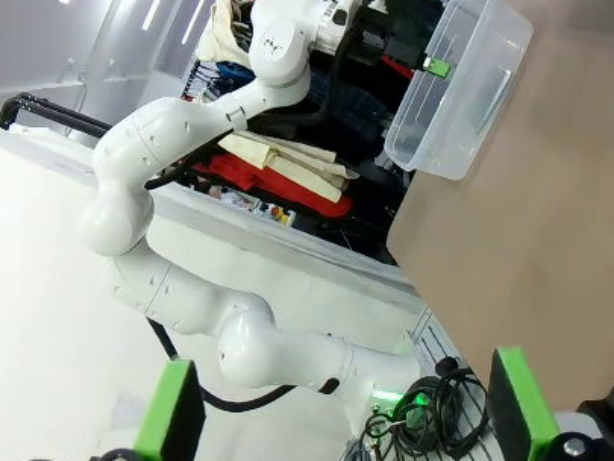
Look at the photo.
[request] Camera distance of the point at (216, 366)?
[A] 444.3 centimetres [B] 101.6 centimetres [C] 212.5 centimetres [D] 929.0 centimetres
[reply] C
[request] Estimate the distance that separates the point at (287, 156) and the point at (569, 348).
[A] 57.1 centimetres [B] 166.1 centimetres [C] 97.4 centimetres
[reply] B
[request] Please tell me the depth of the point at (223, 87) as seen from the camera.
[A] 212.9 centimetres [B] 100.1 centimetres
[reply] A
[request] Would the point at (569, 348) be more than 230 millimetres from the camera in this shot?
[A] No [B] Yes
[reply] B
